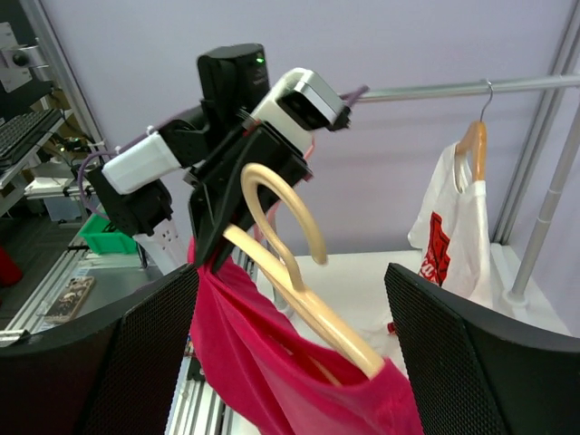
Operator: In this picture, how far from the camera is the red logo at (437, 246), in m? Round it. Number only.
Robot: 0.71
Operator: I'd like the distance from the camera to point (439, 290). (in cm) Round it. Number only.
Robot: 11
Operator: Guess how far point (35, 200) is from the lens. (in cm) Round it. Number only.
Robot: 272
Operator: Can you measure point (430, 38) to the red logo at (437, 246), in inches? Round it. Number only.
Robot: 16
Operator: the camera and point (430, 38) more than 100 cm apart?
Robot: No.
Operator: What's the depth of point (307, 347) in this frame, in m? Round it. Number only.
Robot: 0.23
